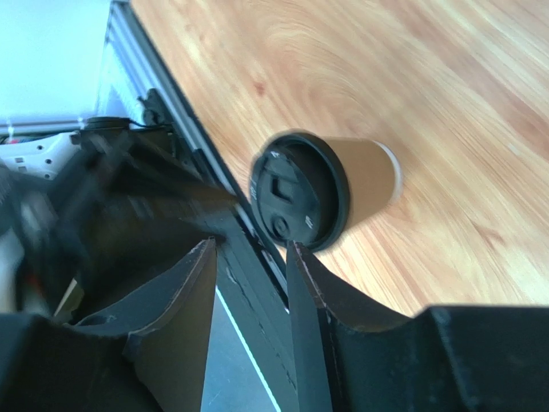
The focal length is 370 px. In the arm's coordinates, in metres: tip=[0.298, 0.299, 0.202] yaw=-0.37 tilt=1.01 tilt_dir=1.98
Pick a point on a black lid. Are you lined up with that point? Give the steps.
Black lid: pixel (300, 192)
Where the gripper would land if lowered vertically: (445, 185)
Error right in the image ~ -0.049 m
Error up in the image ~ 0.002 m
Image right, in the arm's axes = (cos(yaw), sin(yaw)) = (cos(-0.37), sin(-0.37)) = (0.932, -0.362)
Image up, in the arm's axes = (-sin(yaw), cos(yaw)) = (0.362, 0.932)
Move = error right * image right + error up * image up = -0.049 * (0.932, -0.362) + 0.002 * (0.362, 0.932) = (-0.045, 0.020) m
Goal = tip + move = (0.298, 0.299) + (-0.045, 0.020) = (0.253, 0.319) m
Length of the move = sqrt((-0.045)**2 + 0.020**2) = 0.049 m
Lined up (within 0.02 m)? 0.049 >= 0.02, so no
